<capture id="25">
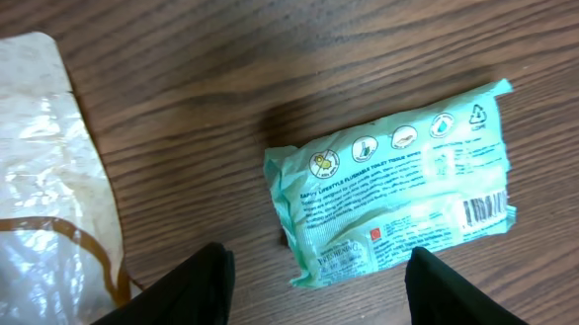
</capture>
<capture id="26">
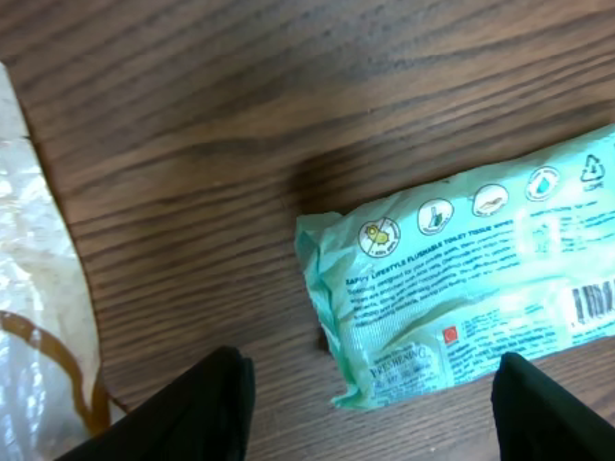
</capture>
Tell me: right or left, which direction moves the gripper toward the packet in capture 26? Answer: Right.
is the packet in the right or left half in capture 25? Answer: Right.
